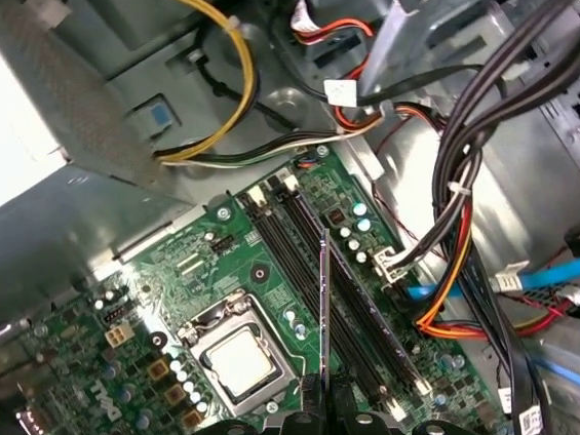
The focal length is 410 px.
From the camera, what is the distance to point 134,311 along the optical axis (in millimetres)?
250

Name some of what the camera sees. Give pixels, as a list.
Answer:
- ram (323, 308)

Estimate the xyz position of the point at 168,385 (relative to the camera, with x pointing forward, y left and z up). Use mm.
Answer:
(246, 74, -103)

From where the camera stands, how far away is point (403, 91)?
0.637 feet

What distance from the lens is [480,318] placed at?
20.0cm

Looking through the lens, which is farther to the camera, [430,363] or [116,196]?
[430,363]

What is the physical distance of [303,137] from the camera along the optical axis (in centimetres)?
25.0

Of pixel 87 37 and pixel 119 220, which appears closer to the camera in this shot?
pixel 119 220

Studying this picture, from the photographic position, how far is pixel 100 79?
22.6 cm

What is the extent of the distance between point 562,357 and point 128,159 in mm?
211

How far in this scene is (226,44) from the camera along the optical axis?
27.1cm

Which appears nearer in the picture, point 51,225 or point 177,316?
point 51,225

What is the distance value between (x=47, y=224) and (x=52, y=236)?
0.017 metres

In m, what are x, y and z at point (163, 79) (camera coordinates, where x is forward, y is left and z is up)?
(0.269, 0.082, 0.090)

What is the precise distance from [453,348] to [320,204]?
123mm

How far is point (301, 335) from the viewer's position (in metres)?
0.248

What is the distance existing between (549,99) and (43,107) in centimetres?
18.5

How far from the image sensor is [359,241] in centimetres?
24.8
